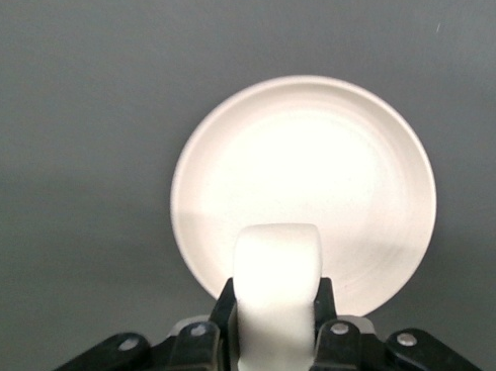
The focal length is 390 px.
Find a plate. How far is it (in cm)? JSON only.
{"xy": [298, 149], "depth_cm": 30.6}
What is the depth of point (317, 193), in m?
0.314
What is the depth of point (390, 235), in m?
0.319
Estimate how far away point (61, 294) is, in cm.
33.3
